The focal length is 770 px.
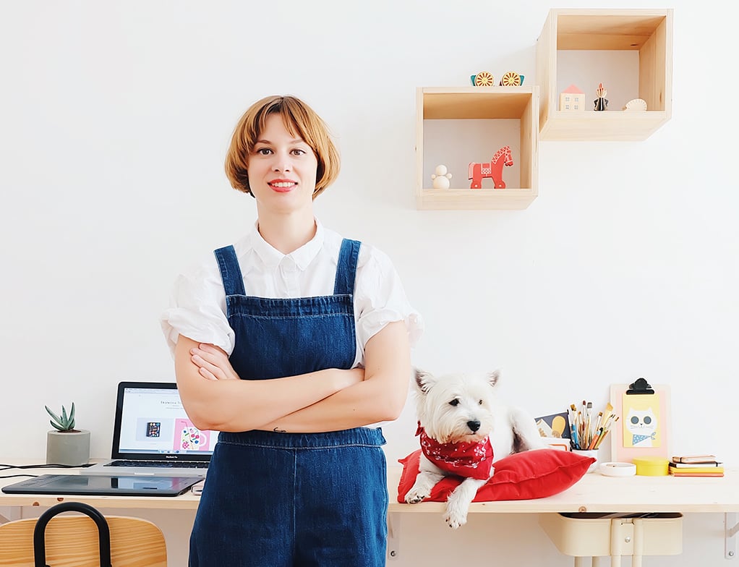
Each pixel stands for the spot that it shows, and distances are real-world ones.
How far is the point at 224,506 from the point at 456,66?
1.76 metres

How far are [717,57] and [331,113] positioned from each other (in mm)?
1319

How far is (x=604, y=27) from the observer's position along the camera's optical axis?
2.46 meters

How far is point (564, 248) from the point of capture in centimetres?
262

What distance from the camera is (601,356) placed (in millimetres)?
2598

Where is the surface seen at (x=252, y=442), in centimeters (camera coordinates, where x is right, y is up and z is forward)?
(-22, -30, 147)

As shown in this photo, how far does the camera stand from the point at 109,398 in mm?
2637

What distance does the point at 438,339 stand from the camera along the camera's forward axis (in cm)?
261

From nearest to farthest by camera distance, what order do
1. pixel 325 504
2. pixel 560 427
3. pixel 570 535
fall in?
pixel 325 504 → pixel 570 535 → pixel 560 427

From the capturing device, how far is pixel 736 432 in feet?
8.44

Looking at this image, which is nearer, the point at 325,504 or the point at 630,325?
the point at 325,504

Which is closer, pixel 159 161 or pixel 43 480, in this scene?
pixel 43 480

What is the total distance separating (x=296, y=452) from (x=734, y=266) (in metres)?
1.82

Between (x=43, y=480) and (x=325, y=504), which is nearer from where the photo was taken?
(x=325, y=504)

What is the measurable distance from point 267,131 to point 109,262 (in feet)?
4.38

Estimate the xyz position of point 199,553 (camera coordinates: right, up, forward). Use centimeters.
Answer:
(-32, -50, 144)

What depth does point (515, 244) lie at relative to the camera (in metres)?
2.62

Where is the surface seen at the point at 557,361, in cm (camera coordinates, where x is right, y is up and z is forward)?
(63, -26, 260)

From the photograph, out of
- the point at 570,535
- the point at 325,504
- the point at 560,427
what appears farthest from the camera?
the point at 560,427

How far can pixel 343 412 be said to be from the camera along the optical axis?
147cm

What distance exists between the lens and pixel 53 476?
2.31 metres

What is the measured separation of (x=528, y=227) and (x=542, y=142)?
0.97 ft

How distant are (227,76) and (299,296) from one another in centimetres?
140
